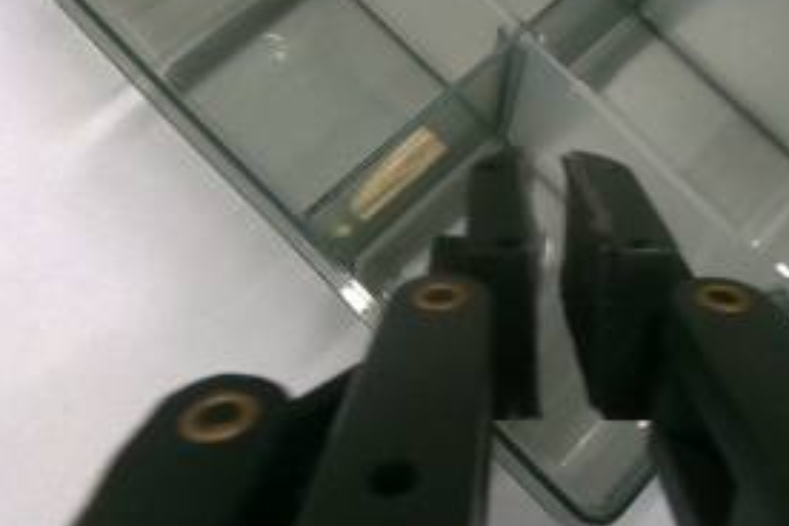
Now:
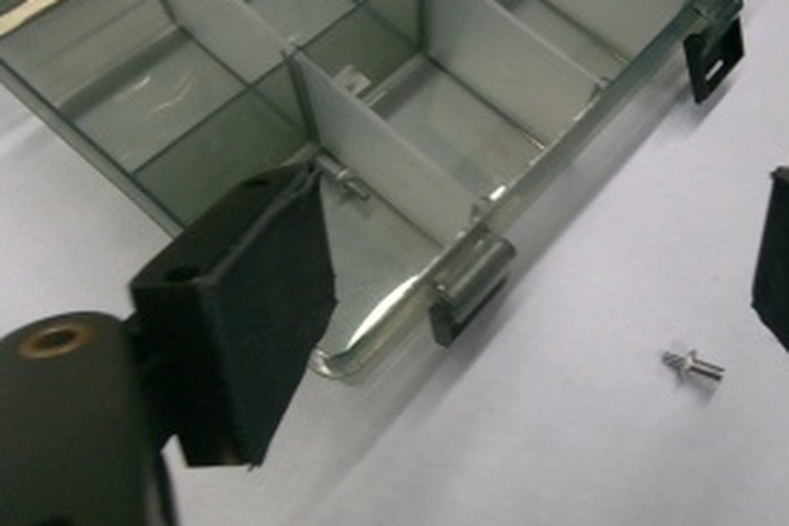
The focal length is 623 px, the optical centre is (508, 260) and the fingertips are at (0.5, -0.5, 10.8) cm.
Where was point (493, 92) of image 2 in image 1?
[726, 73]
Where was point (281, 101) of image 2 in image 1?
[475, 92]
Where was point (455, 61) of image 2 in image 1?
[682, 25]
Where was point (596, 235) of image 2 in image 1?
out of view
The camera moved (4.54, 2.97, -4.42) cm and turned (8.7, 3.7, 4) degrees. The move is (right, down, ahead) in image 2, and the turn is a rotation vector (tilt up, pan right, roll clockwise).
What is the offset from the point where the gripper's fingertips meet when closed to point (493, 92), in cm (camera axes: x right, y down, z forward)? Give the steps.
Same point in image 1: (726, 73)
Lens distortion: small
With the camera's turn undone = (726, 73) rotated by (-8.7, -3.7, -4) degrees = (666, 162)
Shift in x = 666 − 493 = 173 px
Pixels from centre = 666 − 508 = 158 px
Depth = (focal length × move right − pixels from centre × move ahead) / shift = (623 × 4.54 − 158 × (-4.42)) / 173 = (2828.42 − (-698.36)) / 173 = 3526.78 / 173 = 20.4 cm
Right of the camera = (x − centre x) × depth / focal length = (493 − 508) × 20.4 / 623 = -0.5 cm
Down from the camera = (y − centre y) × depth / focal length = (92 − 260) × 20.4 / 623 = -5.5 cm
Offset = (right, down, depth) − fingertips = (-0.5, -5.5, 20.4) − (0.5, -0.5, 10.8) = (-1.0, -5.0, 9.6) cm
Is that point where the fingertips would close? no
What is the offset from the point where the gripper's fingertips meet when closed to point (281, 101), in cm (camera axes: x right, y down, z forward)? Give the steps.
Same point in image 1: (475, 92)
Lens distortion: small
With the camera's turn undone = (475, 92) rotated by (-8.7, -3.7, -4) degrees = (428, 193)
Shift in x = 428 − 281 = 147 px
Pixels from centre = 428 − 508 = -80 px
Depth = (focal length × move right − pixels from centre × move ahead) / shift = (623 × 4.54 − (-80) × (-4.42)) / 147 = (2828.42 − 353.6) / 147 = 2474.82 / 147 = 16.8 cm
Right of the camera = (x − centre x) × depth / focal length = (281 − 508) × 16.8 / 623 = -6.1 cm
Down from the camera = (y − centre y) × depth / focal length = (101 − 260) × 16.8 / 623 = -4.3 cm
Offset = (right, down, depth) − fingertips = (-6.1, -4.3, 16.8) − (0.5, -0.5, 10.8) = (-6.6, -3.8, 6.0) cm
Is that point where the fingertips would close? no
